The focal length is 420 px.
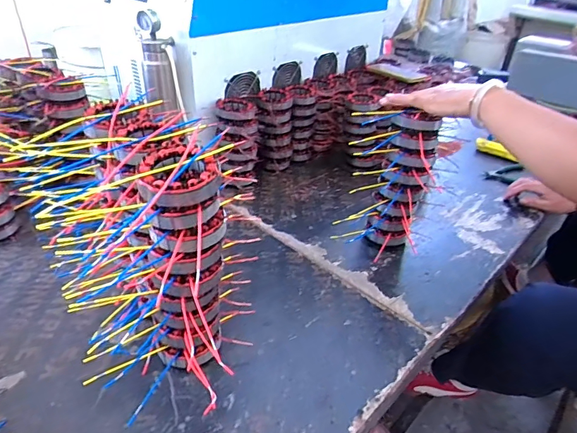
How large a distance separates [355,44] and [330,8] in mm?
214

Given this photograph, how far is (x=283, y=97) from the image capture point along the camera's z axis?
3.291 ft

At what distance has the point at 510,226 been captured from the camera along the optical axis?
2.893ft

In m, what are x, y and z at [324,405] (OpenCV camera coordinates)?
(0.046, 0.242, 0.528)

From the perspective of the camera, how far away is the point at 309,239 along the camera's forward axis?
2.701 ft

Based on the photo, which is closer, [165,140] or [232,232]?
[165,140]

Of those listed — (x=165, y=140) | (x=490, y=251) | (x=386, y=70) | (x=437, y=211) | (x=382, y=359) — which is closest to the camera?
(x=165, y=140)

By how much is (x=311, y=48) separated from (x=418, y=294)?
2.370 feet

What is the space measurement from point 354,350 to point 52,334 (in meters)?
0.440

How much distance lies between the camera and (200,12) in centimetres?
81.5

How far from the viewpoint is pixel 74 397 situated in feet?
1.705

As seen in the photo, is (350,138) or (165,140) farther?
(350,138)

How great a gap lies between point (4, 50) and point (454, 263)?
1.508m

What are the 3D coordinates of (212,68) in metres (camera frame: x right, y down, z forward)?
(-0.159, -0.310, 0.885)

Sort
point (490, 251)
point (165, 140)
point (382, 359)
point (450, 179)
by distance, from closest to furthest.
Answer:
point (165, 140)
point (382, 359)
point (490, 251)
point (450, 179)

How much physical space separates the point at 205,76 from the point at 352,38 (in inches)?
21.40

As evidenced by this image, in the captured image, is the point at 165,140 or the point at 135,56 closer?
the point at 165,140

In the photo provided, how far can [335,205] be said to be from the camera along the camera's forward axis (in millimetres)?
934

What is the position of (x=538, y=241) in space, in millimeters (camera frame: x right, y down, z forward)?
(699, 71, 1150)

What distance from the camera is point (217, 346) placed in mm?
591

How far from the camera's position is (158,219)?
1.463 feet

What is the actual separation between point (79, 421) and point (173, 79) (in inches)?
25.18

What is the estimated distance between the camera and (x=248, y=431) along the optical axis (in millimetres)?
498
